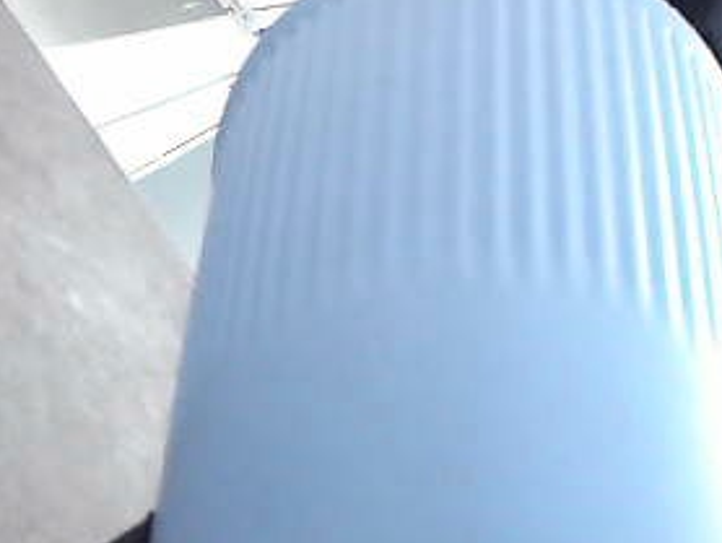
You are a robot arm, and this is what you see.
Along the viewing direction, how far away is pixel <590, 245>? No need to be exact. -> approximately 101 mm
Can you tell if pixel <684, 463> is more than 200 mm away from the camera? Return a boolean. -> false
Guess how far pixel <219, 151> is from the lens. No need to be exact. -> approximately 133 mm
